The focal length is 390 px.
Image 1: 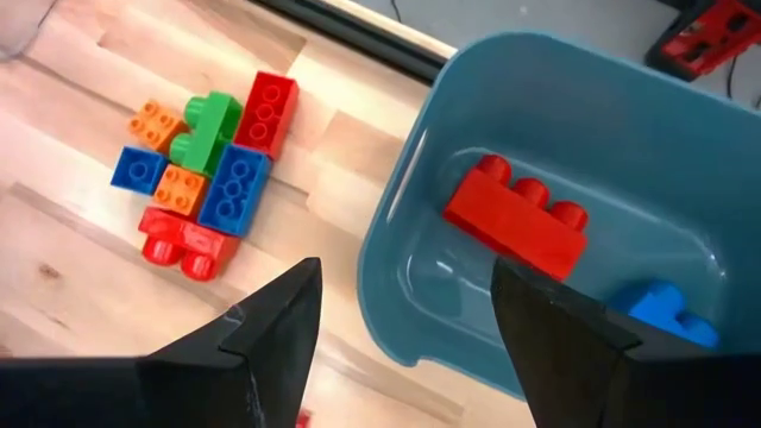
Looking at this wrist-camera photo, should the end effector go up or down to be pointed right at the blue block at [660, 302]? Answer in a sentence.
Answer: Go down to aim at the blue block at [660, 302].
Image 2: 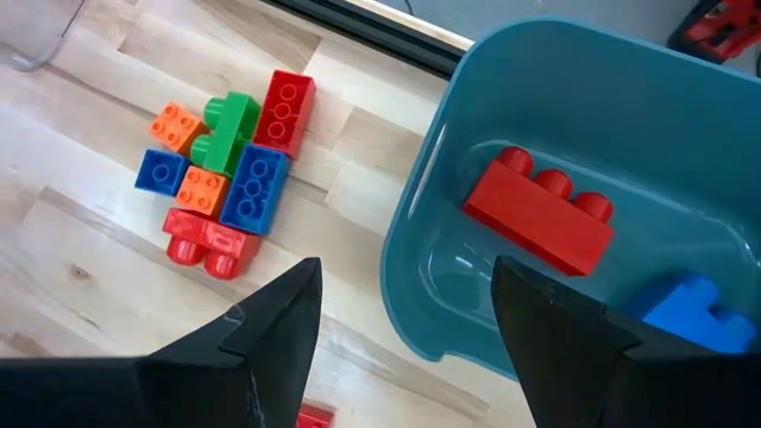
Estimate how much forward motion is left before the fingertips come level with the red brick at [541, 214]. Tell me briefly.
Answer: About 151 mm, forward only.
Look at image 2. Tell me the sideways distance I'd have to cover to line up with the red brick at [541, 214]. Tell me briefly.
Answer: Estimate: 100 mm to the right.
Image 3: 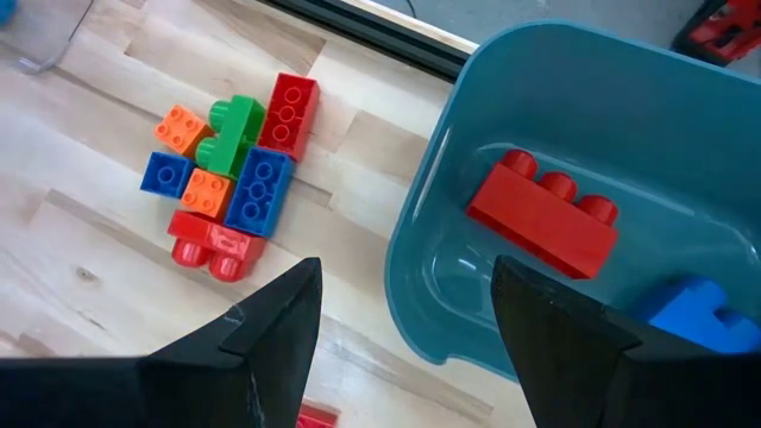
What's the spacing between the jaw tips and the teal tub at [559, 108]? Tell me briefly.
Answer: Roughly 198 mm.
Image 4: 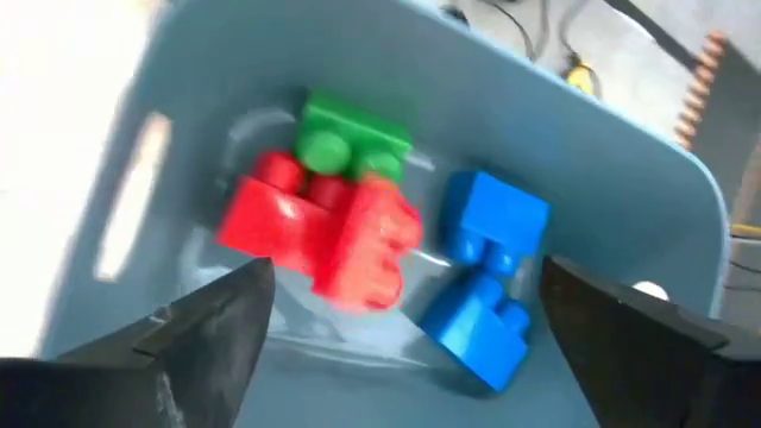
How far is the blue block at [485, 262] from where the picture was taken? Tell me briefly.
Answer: Estimated at 262 mm.
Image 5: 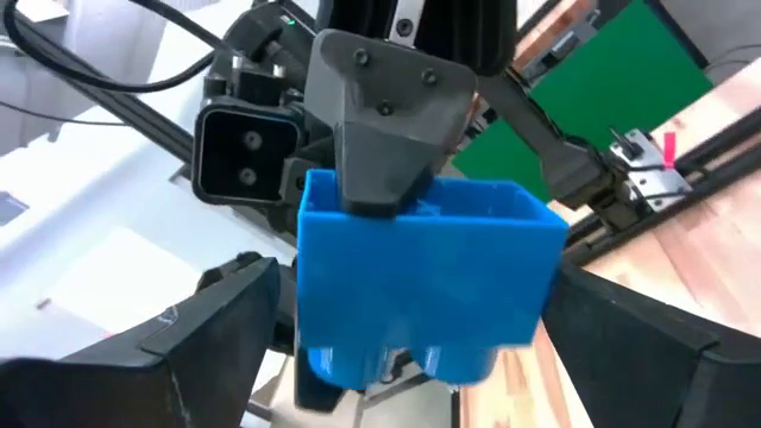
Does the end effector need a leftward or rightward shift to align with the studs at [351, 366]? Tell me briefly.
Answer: Easy: left.
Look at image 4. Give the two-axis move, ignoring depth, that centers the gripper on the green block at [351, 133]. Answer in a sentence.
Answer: Correction is 26 mm to the left and 19 mm up.
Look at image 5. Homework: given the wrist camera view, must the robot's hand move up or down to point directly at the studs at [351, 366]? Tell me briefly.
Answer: Down from the camera's view.
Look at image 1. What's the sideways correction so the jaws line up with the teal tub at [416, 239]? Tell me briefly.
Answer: Just about 18 mm to the right.
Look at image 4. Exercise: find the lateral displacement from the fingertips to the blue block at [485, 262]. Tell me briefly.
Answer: Should be 62 mm to the right.
